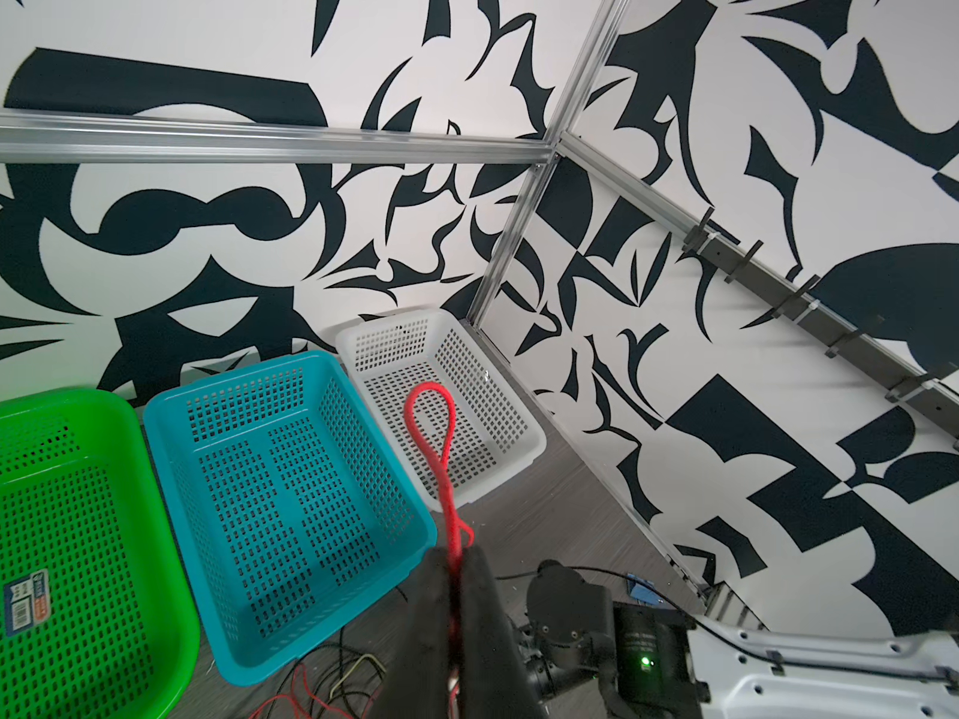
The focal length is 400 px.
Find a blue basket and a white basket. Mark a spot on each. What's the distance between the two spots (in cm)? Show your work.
Blue basket: pixel (301, 520), depth ≈ 58.1 cm
White basket: pixel (401, 350), depth ≈ 83.2 cm
Gap across the image ≈ 25.6 cm
Depth gap = 83.2 - 58.1 = 25.1 cm
Distance = √(gap across the image² + depth gap²) = √(25.6² + 25.1²) = 35.9 cm
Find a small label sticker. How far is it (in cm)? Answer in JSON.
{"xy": [26, 592], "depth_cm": 43.6}
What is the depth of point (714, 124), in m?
0.593
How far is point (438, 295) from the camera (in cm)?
93.2
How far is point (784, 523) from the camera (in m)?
0.654
